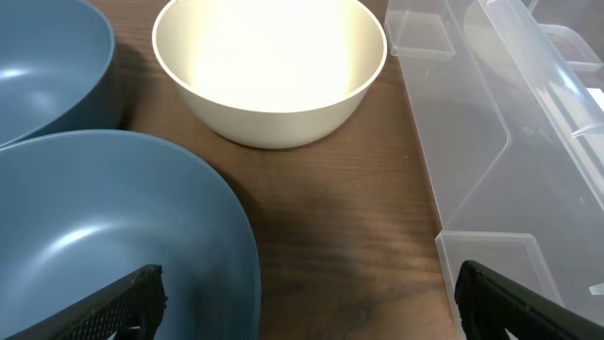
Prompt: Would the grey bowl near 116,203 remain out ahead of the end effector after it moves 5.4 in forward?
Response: Nope

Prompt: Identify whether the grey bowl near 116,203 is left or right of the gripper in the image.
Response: Left

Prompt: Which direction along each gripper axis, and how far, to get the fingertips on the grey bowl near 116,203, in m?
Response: Left: 0.118 m, down: 0.031 m, forward: 0.093 m

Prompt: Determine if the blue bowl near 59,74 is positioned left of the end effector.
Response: Yep

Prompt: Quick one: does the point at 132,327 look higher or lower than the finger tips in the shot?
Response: Lower

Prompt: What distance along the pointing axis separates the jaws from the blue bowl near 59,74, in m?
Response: 0.202 m

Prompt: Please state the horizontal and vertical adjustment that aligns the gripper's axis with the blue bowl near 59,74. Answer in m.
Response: Left: 0.212 m, up: 0.032 m

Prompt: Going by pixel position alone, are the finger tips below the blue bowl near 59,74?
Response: Yep

